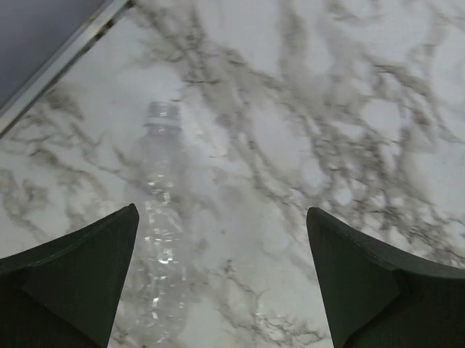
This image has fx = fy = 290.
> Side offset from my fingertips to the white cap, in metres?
0.065 left
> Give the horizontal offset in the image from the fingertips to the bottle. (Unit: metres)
0.079 left
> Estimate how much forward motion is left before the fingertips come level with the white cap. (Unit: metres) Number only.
0.152
